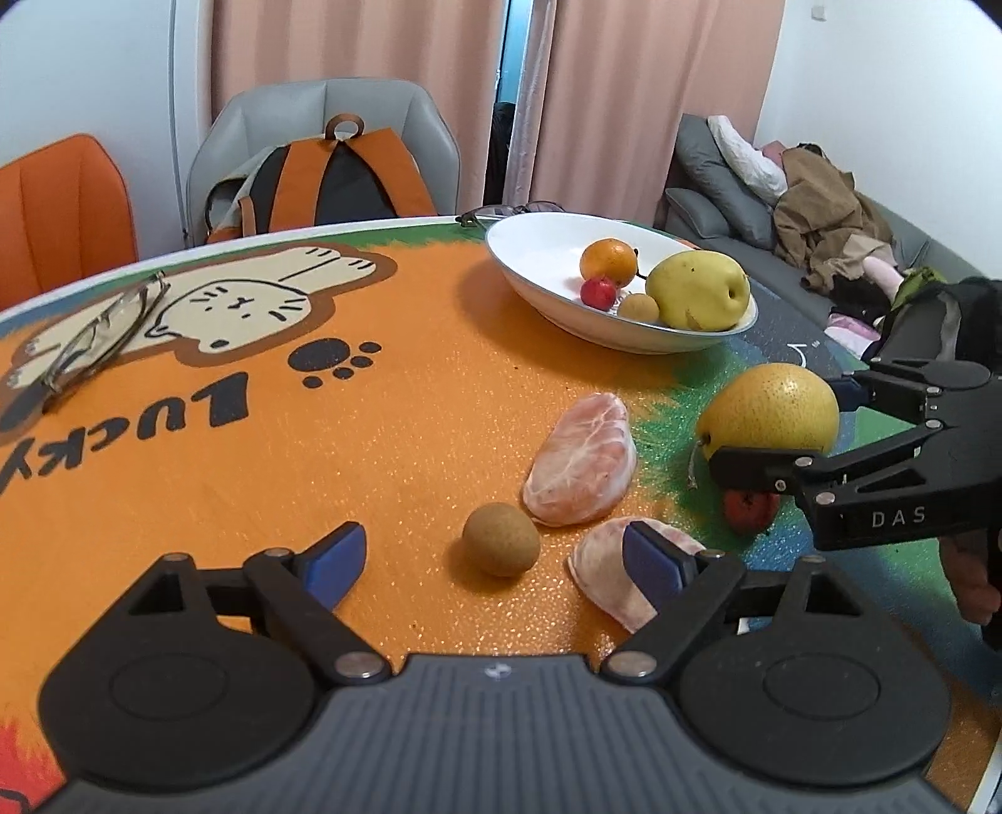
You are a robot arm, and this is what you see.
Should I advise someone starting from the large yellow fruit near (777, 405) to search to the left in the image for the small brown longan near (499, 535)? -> yes
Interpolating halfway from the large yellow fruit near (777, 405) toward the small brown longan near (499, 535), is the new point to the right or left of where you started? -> left
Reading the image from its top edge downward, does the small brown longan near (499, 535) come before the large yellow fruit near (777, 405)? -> no
